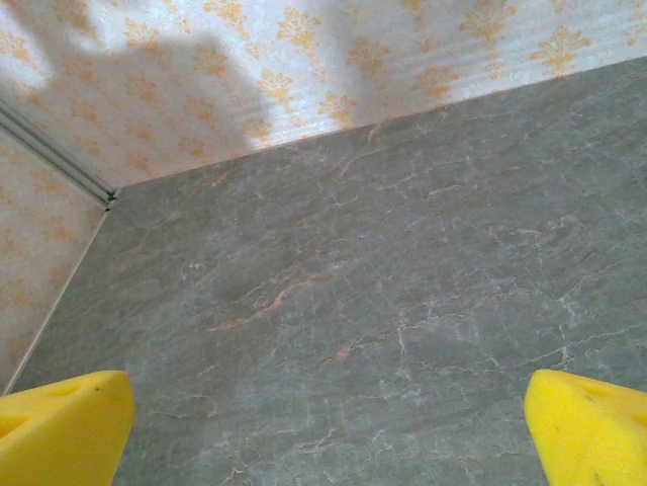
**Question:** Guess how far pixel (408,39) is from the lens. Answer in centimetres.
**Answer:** Around 47.7 centimeters

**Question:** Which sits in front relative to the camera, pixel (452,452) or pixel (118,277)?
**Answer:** Pixel (452,452)

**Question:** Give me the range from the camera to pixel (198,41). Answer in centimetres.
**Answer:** Around 52.7 centimeters

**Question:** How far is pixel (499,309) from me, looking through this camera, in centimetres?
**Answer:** Around 35.7 centimeters

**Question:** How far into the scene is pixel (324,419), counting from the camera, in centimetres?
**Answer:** Around 36.9 centimeters

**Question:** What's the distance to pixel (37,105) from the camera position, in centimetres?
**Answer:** Around 68.1 centimeters

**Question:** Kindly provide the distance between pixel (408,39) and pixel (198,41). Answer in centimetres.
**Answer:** Around 27.8 centimeters

